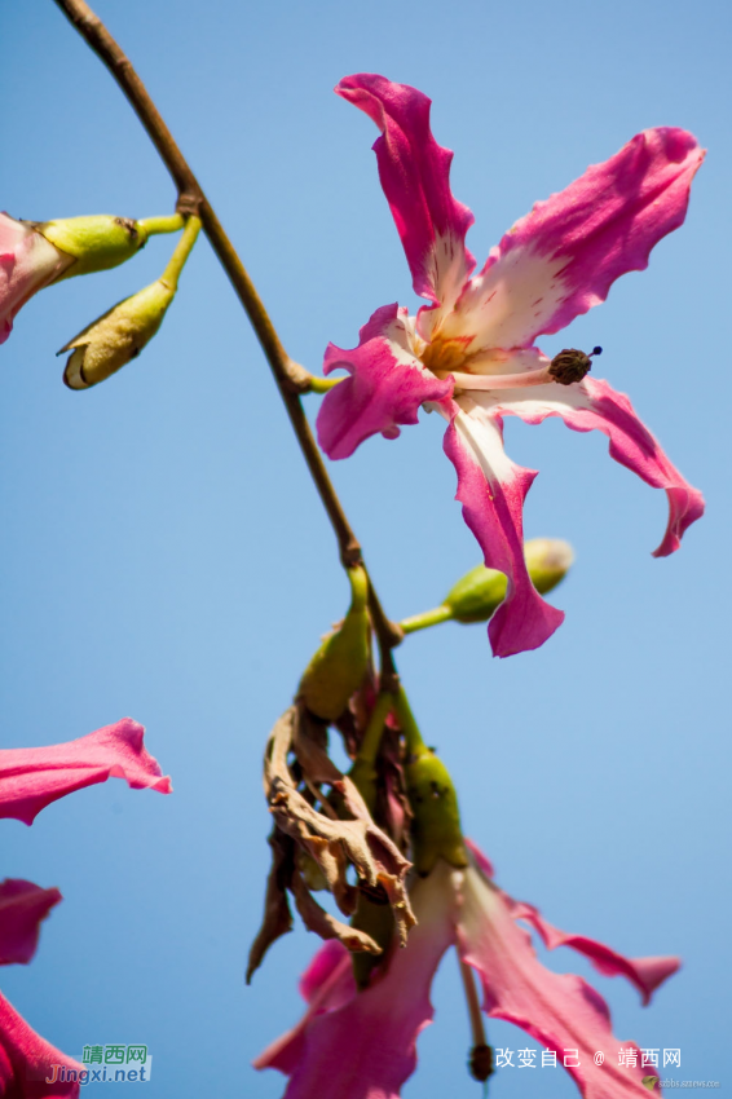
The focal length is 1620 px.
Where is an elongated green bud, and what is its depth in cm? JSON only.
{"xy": [128, 320], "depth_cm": 38.6}
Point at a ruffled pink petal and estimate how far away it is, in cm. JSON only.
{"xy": [415, 186], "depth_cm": 39.9}
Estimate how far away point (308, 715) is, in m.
0.45
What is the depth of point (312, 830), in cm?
40.7
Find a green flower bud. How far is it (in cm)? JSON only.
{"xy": [493, 586], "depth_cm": 49.0}
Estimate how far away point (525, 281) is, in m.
0.43
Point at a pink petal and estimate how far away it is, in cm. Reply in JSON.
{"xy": [581, 243], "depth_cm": 42.3}
